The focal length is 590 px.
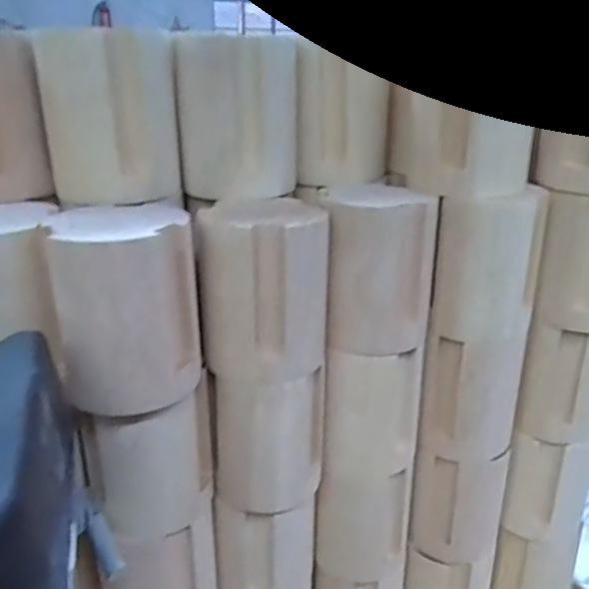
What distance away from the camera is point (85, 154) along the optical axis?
0.364 metres

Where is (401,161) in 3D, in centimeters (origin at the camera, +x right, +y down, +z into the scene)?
(7.8, -9.7, 42.6)

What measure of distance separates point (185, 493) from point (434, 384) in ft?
0.631

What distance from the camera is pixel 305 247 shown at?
0.343 m

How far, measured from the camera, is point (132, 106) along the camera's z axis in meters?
0.354

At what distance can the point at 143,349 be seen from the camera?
1.022 feet

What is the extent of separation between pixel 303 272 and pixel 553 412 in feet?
0.805

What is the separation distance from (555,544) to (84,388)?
416mm

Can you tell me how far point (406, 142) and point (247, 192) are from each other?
0.397ft

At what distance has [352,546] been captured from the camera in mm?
455

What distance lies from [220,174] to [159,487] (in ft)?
0.662

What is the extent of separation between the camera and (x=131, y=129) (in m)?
0.358

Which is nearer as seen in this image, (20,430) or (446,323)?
(20,430)

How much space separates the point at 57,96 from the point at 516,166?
296 mm

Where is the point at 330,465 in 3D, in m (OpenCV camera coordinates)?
(0.027, 0.126, 0.432)

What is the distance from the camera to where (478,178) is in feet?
1.226

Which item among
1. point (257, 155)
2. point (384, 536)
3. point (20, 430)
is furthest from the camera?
point (384, 536)

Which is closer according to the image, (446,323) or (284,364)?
(284,364)

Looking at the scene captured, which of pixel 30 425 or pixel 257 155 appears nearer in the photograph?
pixel 30 425

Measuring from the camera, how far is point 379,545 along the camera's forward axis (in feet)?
1.473

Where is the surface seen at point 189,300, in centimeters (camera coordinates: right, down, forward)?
(-5.9, 0.4, 32.7)

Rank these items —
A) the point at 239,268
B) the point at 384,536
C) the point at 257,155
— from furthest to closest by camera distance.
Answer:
the point at 384,536, the point at 257,155, the point at 239,268

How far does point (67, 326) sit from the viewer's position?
30.6 centimetres
